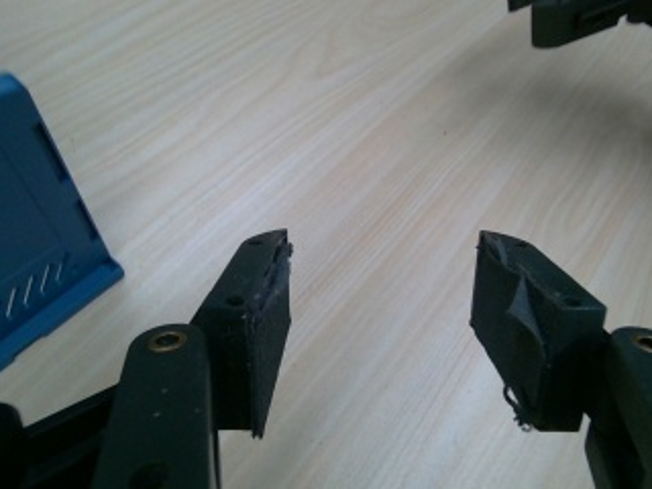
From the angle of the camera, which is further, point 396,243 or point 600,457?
point 396,243

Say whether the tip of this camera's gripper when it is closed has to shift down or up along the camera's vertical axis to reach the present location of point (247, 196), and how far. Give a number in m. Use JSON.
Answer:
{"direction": "up", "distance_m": 0.032}

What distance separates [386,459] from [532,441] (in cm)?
6.4

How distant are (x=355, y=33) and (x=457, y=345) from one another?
0.23 m

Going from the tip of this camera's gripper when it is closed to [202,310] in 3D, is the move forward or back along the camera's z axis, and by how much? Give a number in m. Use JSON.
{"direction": "back", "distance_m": 0.038}

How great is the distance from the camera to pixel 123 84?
0.26 metres

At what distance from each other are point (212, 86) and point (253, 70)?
0.03m

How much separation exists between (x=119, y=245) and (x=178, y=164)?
0.05 meters

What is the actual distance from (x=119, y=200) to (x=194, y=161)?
0.136 ft

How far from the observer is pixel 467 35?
0.34 m

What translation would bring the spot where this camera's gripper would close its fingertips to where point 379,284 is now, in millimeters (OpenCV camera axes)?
(11, 11, 95)

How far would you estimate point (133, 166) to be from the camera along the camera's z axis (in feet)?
0.74

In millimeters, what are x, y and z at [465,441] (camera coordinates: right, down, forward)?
(56, 79, 175)

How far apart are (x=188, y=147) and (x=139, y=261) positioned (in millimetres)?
71

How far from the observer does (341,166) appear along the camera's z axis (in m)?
0.24

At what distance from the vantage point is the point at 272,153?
0.24 m

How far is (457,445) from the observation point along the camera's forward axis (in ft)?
0.57

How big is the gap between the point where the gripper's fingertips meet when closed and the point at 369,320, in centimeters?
8.9

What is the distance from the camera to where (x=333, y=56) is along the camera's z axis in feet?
0.98

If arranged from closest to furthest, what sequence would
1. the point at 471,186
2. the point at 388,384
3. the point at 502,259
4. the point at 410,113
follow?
the point at 502,259
the point at 388,384
the point at 471,186
the point at 410,113

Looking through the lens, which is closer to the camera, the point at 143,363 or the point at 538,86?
the point at 143,363

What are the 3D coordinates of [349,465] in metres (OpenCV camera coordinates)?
(0.009, 0.083, 0.165)

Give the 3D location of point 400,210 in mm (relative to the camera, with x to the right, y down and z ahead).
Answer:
(40, -18, 234)

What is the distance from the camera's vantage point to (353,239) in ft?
0.72

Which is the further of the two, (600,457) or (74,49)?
(74,49)

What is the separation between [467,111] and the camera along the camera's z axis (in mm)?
288

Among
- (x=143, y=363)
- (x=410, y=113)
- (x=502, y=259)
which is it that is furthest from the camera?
(x=410, y=113)
